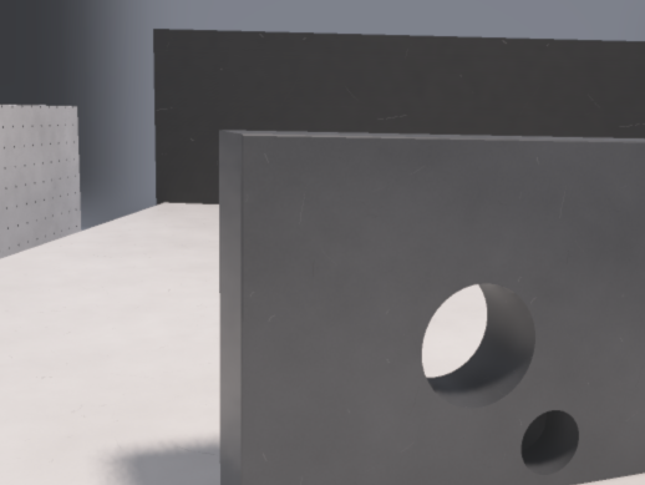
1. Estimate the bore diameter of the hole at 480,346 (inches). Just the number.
1.7
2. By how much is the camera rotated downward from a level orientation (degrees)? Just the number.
9
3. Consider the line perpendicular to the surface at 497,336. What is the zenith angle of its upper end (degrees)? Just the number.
78
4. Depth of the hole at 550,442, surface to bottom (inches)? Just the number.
0.8
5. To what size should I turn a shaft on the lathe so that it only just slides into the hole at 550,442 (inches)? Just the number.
1.0
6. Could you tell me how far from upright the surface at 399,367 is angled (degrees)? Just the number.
0
